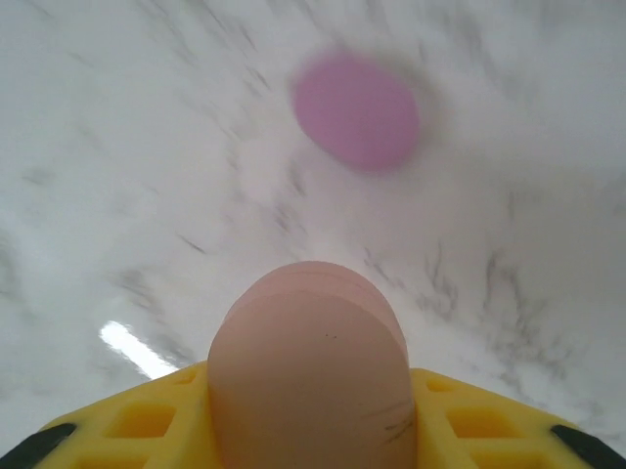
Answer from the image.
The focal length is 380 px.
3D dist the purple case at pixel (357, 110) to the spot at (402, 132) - 0.8 inches
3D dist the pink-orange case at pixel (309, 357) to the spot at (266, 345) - 0.3 inches
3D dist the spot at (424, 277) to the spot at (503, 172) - 2.3 inches
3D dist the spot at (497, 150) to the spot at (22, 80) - 10.5 inches
